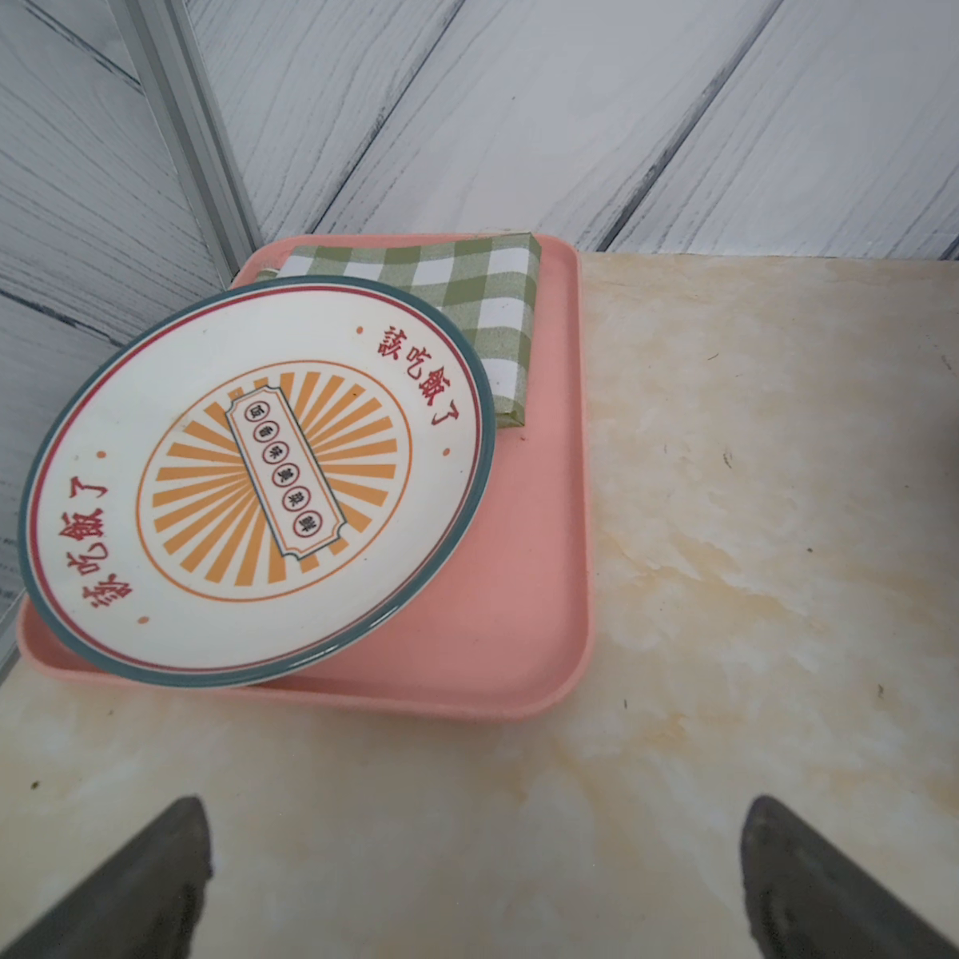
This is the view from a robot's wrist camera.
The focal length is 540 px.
Estimate the left/right move needed to align the gripper with the pink tray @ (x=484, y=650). Report lengths in cm. A rough figure will do.
=> right by 1 centimetre
Along the gripper's axis, how far is the pink tray ahead of the jaws, in cm? A rough figure will do.
=> 9 centimetres
what correction lines the end effector up with the green checked cloth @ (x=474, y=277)? horizontal and vertical
Report lengths in cm. A rough figure will do.
=> right by 1 centimetre, then up by 6 centimetres
Suppose you drive the end effector forward by 14 centimetres. Would you still come up short of the green checked cloth? (Y/N)
=> Y
Give the straight-line distance between the plate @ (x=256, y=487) and the tool tip. Report lengths in cm. A rough figure will do.
=> 18 centimetres
